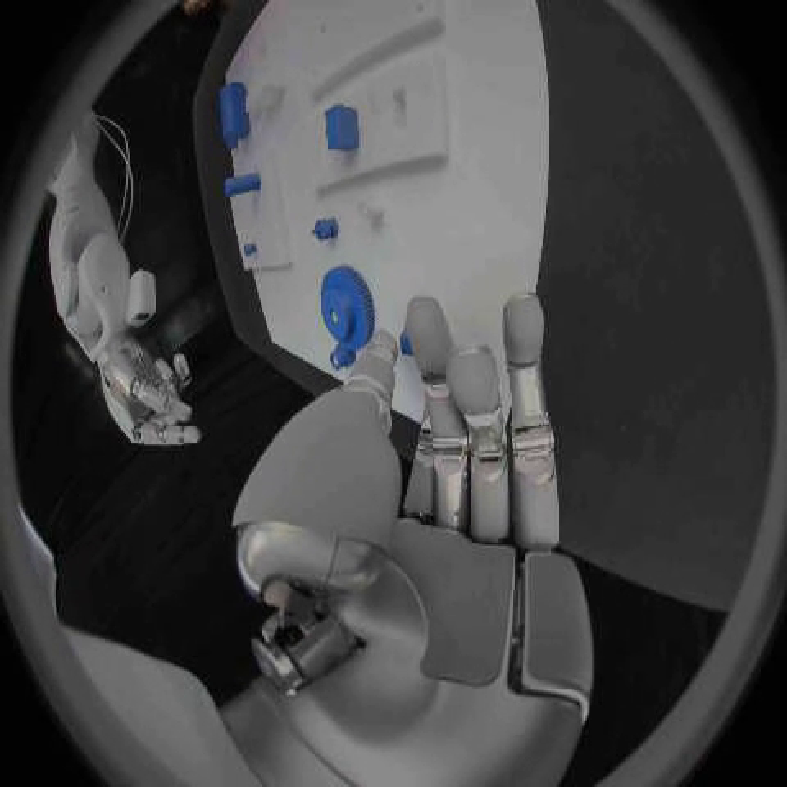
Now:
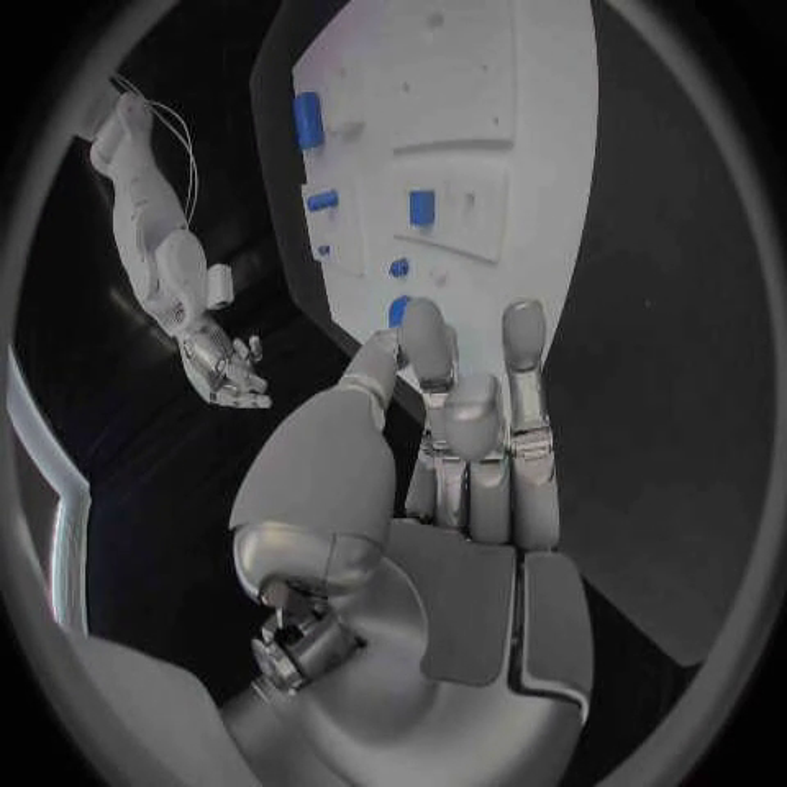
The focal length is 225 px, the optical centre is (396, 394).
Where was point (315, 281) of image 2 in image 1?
[249, 297]
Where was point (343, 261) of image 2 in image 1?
[270, 255]
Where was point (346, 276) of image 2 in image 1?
[276, 274]
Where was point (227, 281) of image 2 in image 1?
[149, 290]
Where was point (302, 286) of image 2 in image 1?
[241, 312]
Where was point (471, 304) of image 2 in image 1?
[419, 233]
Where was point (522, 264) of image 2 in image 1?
[478, 148]
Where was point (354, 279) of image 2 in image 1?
[284, 274]
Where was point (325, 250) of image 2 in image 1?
[251, 248]
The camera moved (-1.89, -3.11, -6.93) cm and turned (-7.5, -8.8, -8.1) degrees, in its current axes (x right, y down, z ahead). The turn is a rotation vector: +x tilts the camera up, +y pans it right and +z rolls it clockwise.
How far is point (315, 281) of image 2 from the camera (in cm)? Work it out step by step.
In image 1: (249, 297)
Lens distortion: too large to triangulate
Depth by eye ≈ 43.6 cm
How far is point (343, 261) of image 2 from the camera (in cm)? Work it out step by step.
In image 1: (270, 255)
Lens distortion: too large to triangulate
Depth by eye ≈ 29.2 cm
